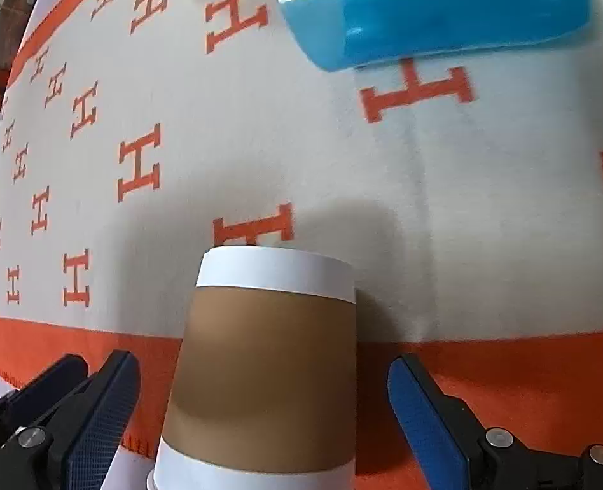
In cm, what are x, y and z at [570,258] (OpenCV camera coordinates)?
(9.3, 0.3, 11.1)

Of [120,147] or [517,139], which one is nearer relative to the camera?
[517,139]

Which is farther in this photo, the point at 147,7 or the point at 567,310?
the point at 147,7

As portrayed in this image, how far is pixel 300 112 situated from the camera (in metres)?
0.174

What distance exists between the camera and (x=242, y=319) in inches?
4.28

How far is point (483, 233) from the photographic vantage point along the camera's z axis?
129mm

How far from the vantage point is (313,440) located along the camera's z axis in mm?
102

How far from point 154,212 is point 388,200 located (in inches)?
5.55

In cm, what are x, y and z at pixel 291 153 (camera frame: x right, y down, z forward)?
(-0.4, -4.1, 17.5)

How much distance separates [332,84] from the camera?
16.6 cm

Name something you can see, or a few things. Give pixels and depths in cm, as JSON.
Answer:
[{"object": "brown paper cup", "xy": [268, 388], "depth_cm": 10.2}]

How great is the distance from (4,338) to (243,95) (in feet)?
1.383

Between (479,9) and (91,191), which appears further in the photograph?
(91,191)

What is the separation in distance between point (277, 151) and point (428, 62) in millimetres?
80

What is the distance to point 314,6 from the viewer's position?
11.3 centimetres

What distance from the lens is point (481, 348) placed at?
124mm

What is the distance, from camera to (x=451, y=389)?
0.417 ft

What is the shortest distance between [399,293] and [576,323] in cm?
6.8
